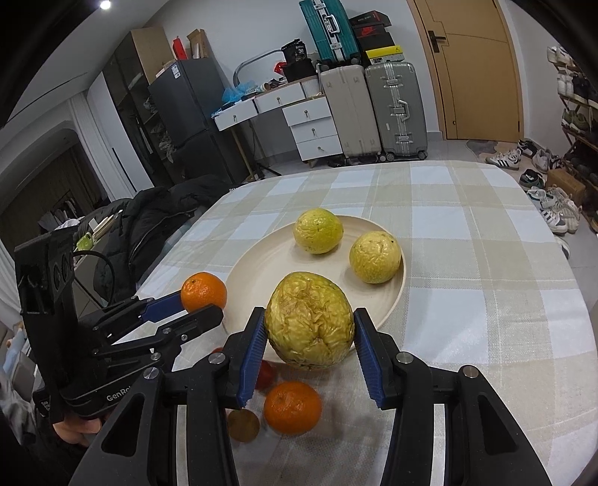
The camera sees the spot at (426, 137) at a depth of 52.2 in.
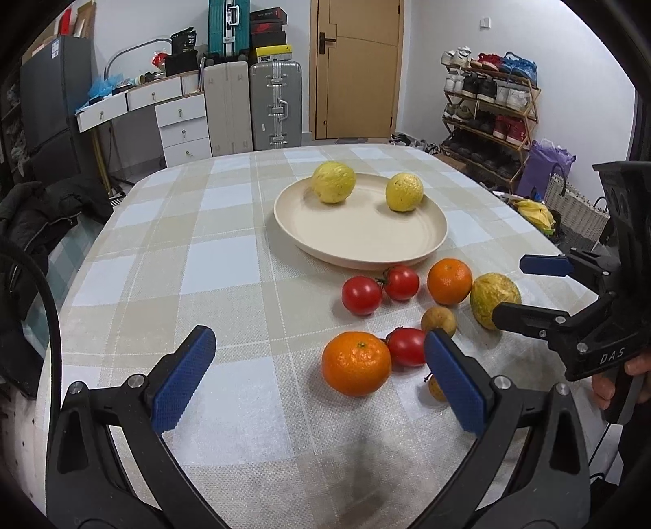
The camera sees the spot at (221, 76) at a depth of 48.1 in.
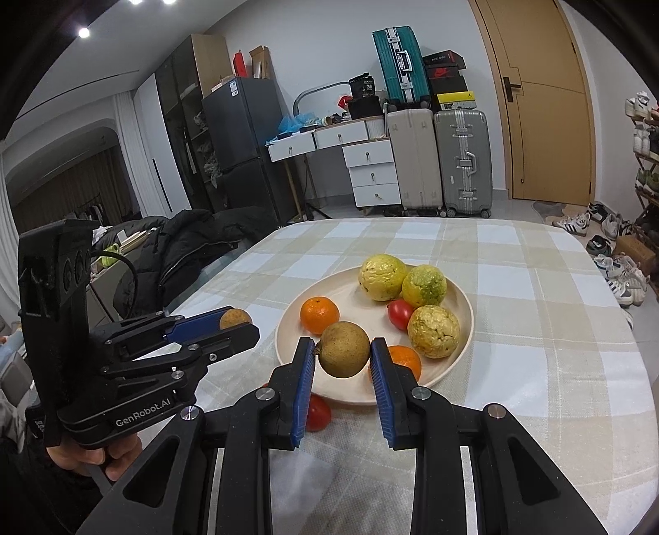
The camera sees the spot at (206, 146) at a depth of 86.0 in.
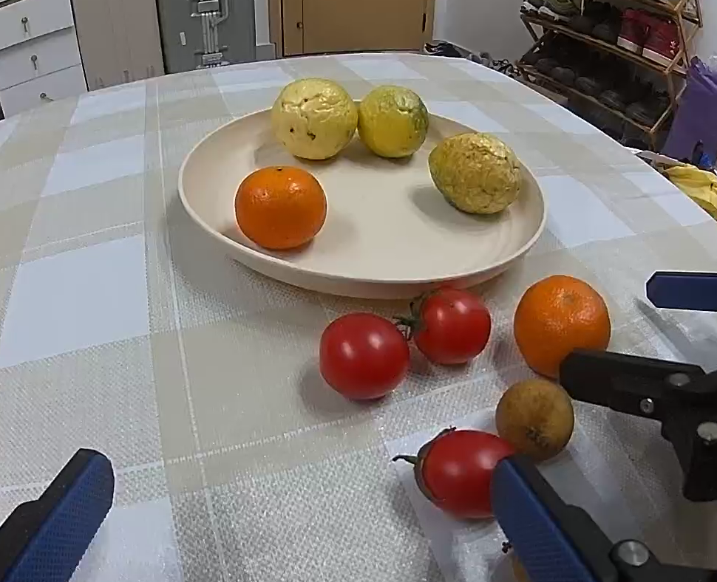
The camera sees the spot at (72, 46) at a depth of 48.0 in.
